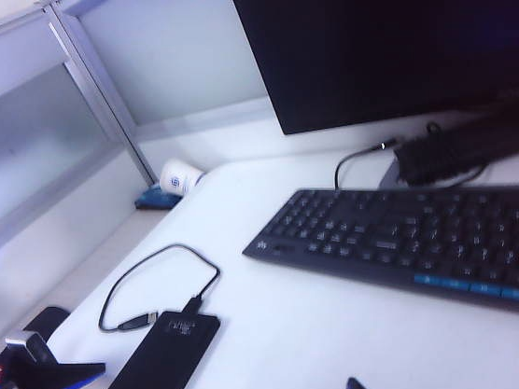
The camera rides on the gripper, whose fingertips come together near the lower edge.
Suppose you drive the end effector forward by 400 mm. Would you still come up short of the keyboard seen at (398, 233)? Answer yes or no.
No.
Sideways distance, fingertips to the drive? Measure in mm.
59 mm to the left.
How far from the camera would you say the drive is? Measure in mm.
Roughly 430 mm.
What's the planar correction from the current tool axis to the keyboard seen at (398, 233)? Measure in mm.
175 mm to the right and 150 mm down.
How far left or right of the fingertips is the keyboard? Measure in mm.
175 mm to the right.
